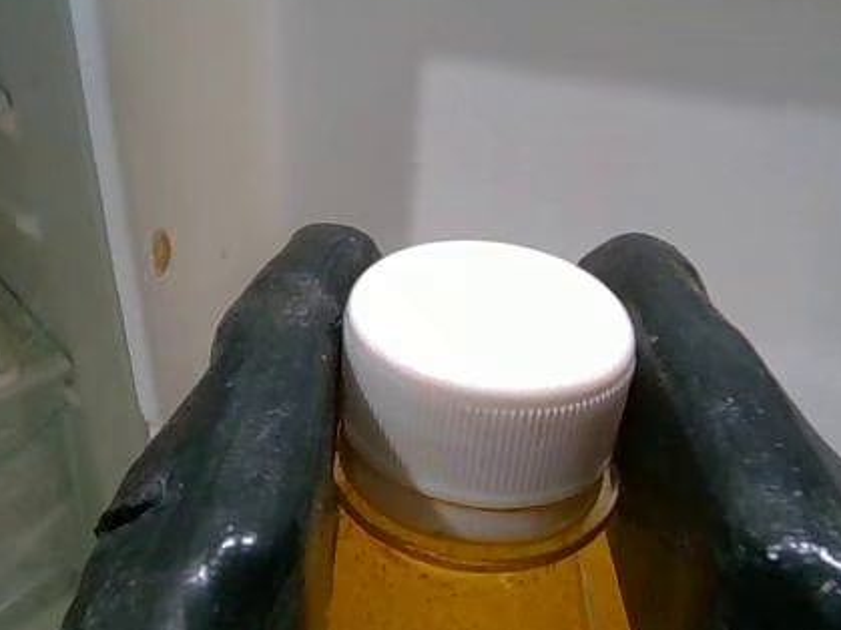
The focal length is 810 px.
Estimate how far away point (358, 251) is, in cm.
9.0
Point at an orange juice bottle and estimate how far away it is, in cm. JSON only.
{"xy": [478, 624], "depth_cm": 7.5}
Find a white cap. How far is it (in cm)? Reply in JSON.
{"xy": [488, 350], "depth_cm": 7.1}
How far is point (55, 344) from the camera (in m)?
0.535
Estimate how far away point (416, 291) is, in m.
0.079
